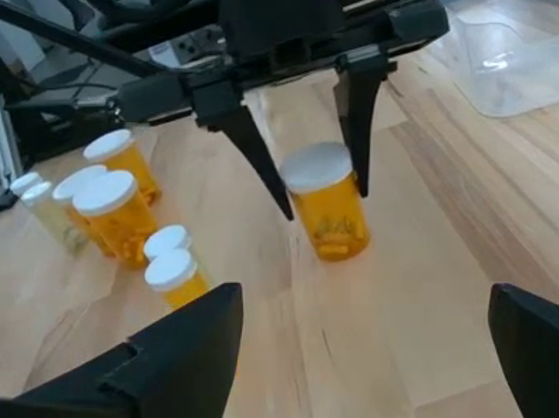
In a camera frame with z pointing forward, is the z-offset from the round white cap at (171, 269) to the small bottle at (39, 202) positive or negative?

Positive.

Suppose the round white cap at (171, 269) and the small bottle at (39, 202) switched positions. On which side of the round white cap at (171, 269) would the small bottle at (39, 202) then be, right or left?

Right.

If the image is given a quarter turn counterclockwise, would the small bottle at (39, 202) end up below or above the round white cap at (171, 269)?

Below.

